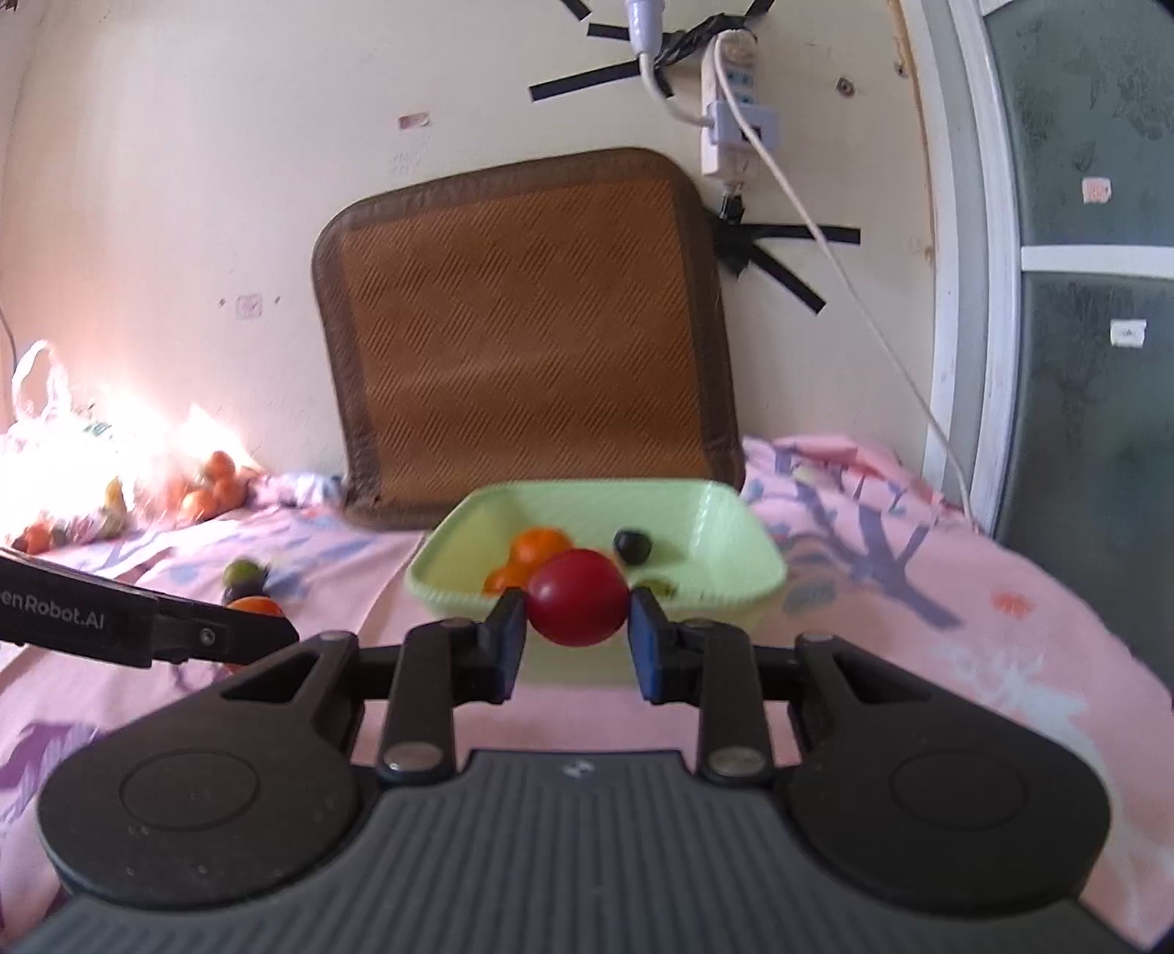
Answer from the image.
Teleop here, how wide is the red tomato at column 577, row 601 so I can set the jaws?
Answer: 2.6cm
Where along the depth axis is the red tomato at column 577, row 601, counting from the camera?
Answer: 13.4cm
